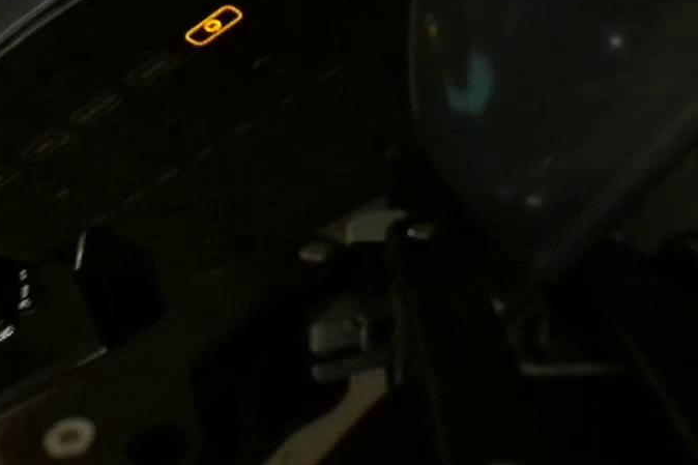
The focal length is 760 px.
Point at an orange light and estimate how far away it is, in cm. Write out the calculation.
Pixel: (212, 26)
Opposite edges: (190, 44), (238, 8)
Size in pixels = √((238 - 190)² + (44 - 8)²) = 60 px
Real size ≈ 2.4 cm
Depth = focal length × real size / size in pixels = 760 × 2.4 / 60 = 30.4 cm
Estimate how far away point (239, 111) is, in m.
0.339
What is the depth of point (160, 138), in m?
0.339
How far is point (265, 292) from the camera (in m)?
0.110
